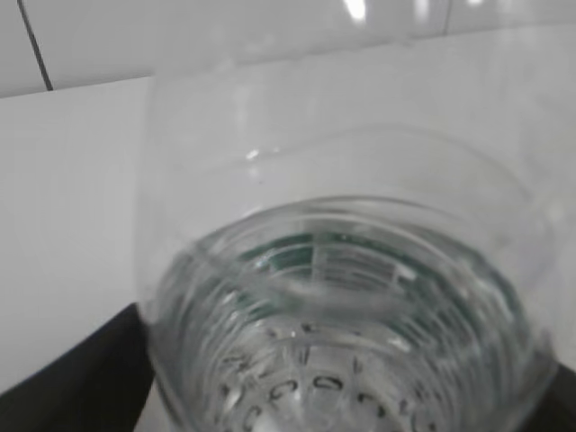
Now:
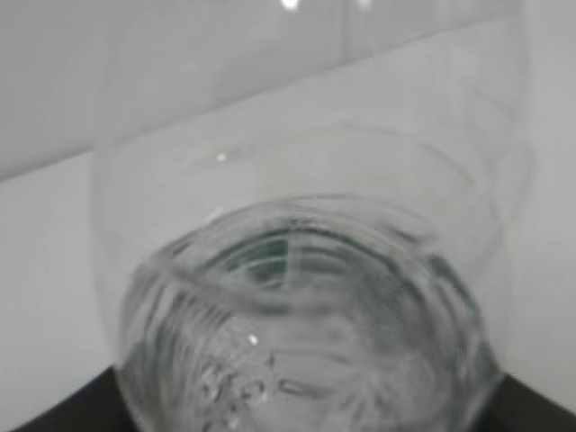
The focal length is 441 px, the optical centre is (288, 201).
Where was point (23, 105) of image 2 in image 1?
[111, 17]
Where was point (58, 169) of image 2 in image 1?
[134, 88]
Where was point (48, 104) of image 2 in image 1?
[134, 21]
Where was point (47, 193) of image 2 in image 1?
[121, 109]
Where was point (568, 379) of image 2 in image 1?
out of view
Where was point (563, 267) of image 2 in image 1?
out of view
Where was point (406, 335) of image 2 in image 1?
on the gripper
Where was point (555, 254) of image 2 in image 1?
out of view
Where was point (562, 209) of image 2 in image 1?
out of view
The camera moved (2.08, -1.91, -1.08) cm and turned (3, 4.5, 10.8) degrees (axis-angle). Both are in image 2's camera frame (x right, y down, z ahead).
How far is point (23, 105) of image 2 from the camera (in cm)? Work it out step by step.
Match in image 1: (111, 17)
Lens distortion: small
Corrected for the turn = (111, 17) rotated by (-3, -4.5, -10.8) degrees = (43, 77)
Disparity in y = 77 - 105 = -28 px
Pixels from centre = 77 - 201 = -124 px
Depth = (focal length * move down - pixels from centre * move ahead) / disparity = (441 * (-1.91) - (-124) * (-1.08)) / (-28) = (-842.31 - 133.92) / (-28) = -976.23 / (-28) = 34.9 cm
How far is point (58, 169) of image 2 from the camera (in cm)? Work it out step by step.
Match in image 1: (134, 88)
Lens distortion: small
Corrected for the turn = (134, 88) rotated by (-3, -4.5, -10.8) degrees = (79, 144)
Disparity in y = 144 - 169 = -25 px
Pixels from centre = 144 - 201 = -57 px
Depth = (focal length * move down - pixels from centre * move ahead) / disparity = (441 * (-1.91) - (-57) * (-1.08)) / (-25) = (-842.31 - 61.56) / (-25) = -903.87 / (-25) = 36.2 cm
